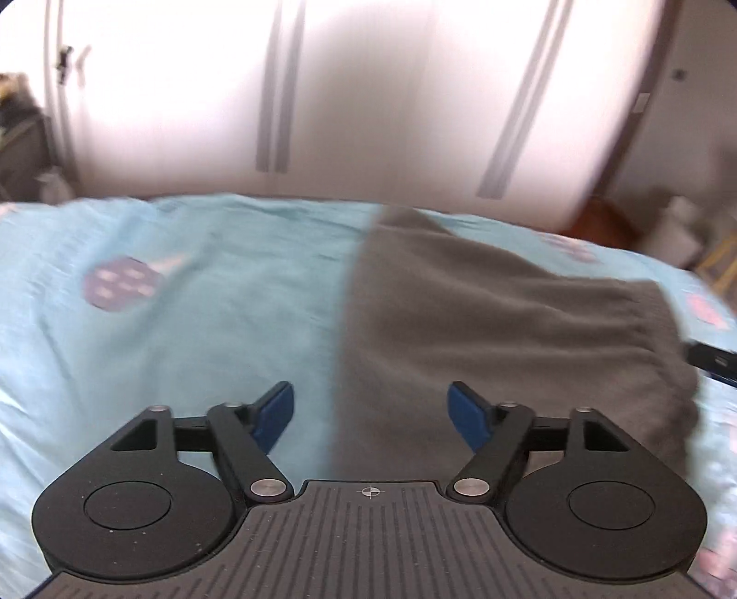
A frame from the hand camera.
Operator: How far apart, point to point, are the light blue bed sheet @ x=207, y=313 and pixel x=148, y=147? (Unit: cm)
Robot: approx 102.8cm
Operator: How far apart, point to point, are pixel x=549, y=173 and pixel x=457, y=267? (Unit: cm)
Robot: approx 120.2cm
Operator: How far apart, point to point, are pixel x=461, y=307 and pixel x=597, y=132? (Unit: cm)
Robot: approx 133.4cm
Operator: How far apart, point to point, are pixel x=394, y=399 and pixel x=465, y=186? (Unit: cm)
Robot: approx 114.3cm
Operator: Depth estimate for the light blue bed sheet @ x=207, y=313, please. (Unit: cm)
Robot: Close to 25.6cm.
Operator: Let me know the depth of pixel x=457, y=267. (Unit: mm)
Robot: The camera is 256mm from pixel x=457, y=267.
